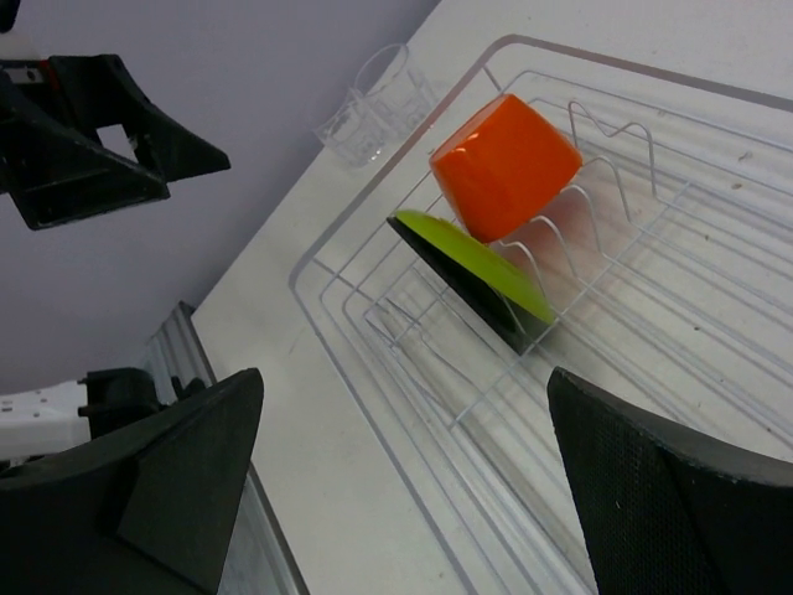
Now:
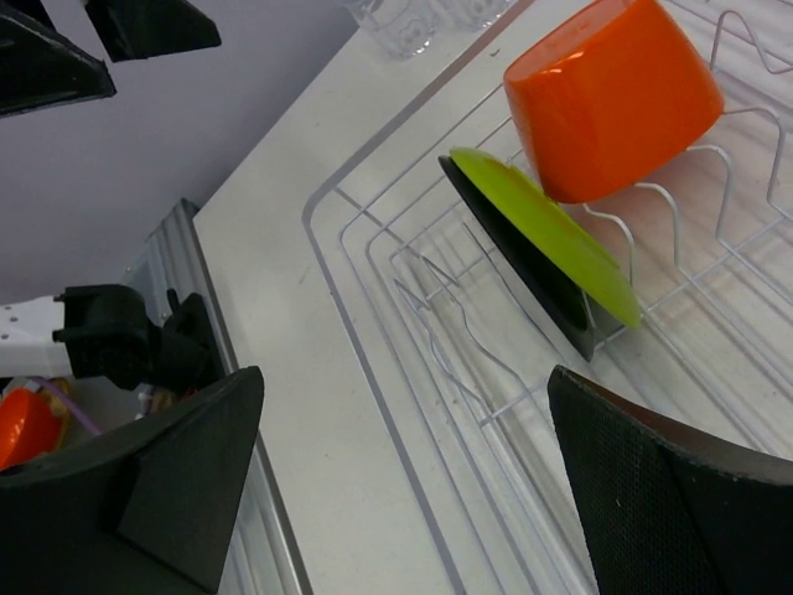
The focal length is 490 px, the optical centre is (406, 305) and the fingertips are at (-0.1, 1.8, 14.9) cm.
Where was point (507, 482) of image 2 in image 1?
[482, 480]
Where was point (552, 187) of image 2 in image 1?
[475, 233]
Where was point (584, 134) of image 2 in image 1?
[487, 189]
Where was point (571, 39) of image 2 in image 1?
[470, 127]
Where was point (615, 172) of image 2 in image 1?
[515, 213]
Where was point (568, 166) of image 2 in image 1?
[481, 214]
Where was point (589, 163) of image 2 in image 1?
[494, 208]
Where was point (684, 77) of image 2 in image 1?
[548, 142]
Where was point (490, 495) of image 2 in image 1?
[472, 494]
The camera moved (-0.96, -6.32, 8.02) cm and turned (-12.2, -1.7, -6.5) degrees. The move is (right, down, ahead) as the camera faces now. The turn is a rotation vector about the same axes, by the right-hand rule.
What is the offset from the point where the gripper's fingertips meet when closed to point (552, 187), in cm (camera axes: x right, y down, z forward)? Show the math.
Match in image 1: (475, 233)
Lens distortion: small
With the camera's turn undone = (475, 233) rotated by (12.2, 1.7, 6.5) degrees = (508, 131)
Parallax in y = 131 − 187 = -56 px
Pixels from centre = 131 − 305 = -174 px
Depth = (focal length × move down − pixels from centre × move ahead) ÷ parallax = (490 × (-6.32) − (-174) × 8.02) ÷ (-56) = (-3096.8 − (-1395.48)) ÷ (-56) = -1701.32 ÷ (-56) = 30.4 cm
Right of the camera = (x − centre x) × depth ÷ focal length = (552 − 406) × 30.4 ÷ 490 = 9.1 cm
Down from the camera = (y − centre y) × depth ÷ focal length = (187 − 305) × 30.4 ÷ 490 = -7.3 cm
From the fingertips = (right, down, depth) − fingertips = (9.1, -7.3, 30.4) − (-0.1, 1.8, 14.9) = (9.2, -9.1, 15.5) cm
Is that point where the fingertips would close? no
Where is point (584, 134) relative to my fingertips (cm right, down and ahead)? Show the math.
Match in image 1: (487, 189)
Lens distortion: small
With the camera's turn undone = (487, 189) rotated by (12.2, 1.7, 6.5) degrees = (529, 82)
Parallax in x = 529 − 584 = -55 px
Pixels from centre = 529 − 406 = 123 px
Depth = (focal length × move right − pixels from centre × move ahead) ÷ parallax = (490 × (-0.96) − 123 × 8.02) ÷ (-55) = (-470.4 − 986.46) ÷ (-55) = -1456.86 ÷ (-55) = 26.5 cm
Right of the camera = (x − centre x) × depth ÷ focal length = (584 − 406) × 26.5 ÷ 490 = 9.6 cm
Down from the camera = (y − centre y) × depth ÷ focal length = (134 − 305) × 26.5 ÷ 490 = -9.2 cm
From the fingertips = (right, down, depth) − fingertips = (9.6, -9.2, 26.5) − (-0.1, 1.8, 14.9) = (9.7, -11.0, 11.6) cm
Is that point where the fingertips would close? no
